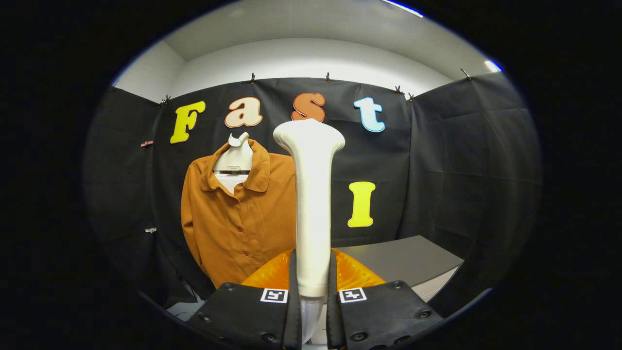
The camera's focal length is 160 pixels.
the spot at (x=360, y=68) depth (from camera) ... 0.907 m
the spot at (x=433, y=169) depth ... 0.801 m
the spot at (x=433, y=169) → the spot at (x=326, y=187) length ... 1.002 m
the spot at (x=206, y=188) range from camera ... 0.407 m
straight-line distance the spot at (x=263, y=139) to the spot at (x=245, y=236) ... 0.634 m
